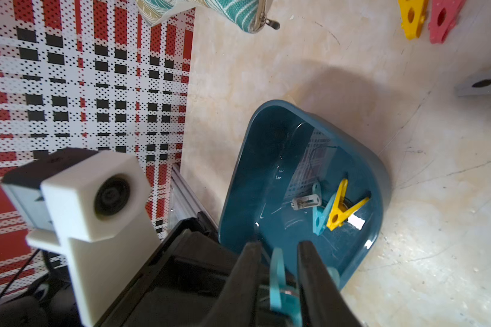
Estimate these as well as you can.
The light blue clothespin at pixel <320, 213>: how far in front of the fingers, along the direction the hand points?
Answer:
Approximately 0.113 meters
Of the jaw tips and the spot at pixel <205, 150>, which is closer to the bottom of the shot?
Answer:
The jaw tips
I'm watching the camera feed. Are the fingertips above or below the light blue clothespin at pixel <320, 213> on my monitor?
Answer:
Below
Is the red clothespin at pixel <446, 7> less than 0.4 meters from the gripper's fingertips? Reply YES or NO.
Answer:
YES
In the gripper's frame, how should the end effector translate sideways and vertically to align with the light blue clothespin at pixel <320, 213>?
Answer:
0.044 meters to the right and 0.082 meters down
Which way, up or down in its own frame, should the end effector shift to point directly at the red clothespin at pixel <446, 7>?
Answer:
Up
